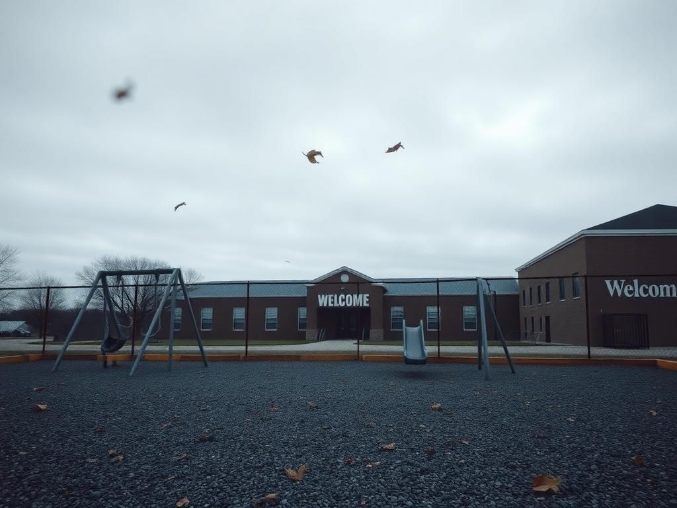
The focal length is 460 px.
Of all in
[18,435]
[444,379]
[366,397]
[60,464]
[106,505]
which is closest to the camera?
[106,505]

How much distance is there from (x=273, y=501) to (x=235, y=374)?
25.6ft

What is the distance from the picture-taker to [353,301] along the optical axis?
123 ft

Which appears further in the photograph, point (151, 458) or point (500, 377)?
point (500, 377)

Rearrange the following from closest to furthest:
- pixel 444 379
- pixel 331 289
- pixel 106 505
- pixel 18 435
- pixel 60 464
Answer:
pixel 106 505 < pixel 60 464 < pixel 18 435 < pixel 444 379 < pixel 331 289

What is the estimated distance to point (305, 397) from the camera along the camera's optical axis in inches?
281

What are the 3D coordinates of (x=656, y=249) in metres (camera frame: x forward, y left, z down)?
(25.00, -17.19, -0.23)

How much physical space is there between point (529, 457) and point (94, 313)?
35.2m

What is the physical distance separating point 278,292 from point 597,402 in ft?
123

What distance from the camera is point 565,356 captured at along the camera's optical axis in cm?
1423

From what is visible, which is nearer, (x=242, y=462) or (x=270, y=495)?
(x=270, y=495)

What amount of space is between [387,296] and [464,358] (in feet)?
90.7

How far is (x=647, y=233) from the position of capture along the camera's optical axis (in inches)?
987

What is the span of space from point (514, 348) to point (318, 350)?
9.63 m

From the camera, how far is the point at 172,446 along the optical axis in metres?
4.38

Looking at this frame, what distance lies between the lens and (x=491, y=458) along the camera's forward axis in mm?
3975

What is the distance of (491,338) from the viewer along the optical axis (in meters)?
40.7

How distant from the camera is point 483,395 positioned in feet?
24.3

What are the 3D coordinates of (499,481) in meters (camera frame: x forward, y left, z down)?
(3.40, -1.18, 1.67)

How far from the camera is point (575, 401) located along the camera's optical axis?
682 cm

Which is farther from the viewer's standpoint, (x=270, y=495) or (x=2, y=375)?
(x=2, y=375)

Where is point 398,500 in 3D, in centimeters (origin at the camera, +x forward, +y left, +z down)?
(308, -40, 164)

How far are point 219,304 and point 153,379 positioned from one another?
3500cm
